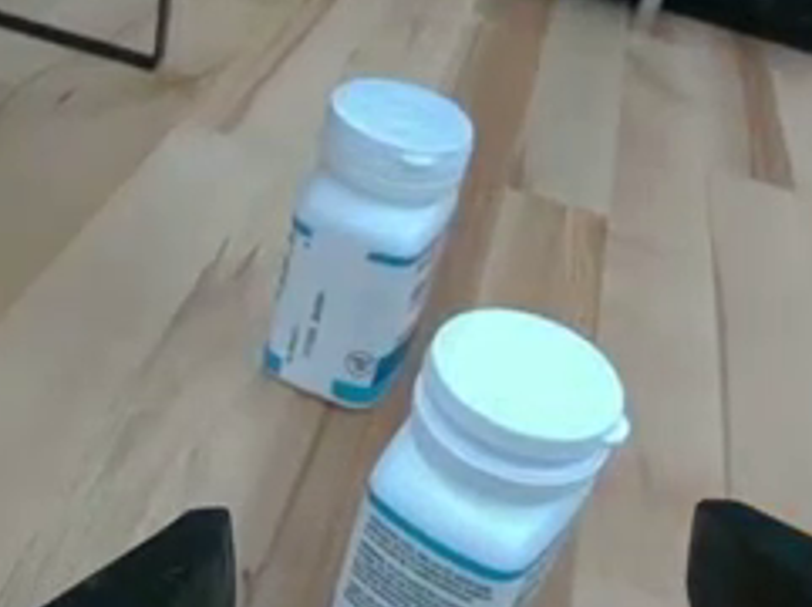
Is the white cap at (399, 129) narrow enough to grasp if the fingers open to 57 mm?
yep
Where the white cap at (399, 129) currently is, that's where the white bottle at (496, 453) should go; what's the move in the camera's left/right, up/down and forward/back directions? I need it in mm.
left 15, up 76 and forward 79
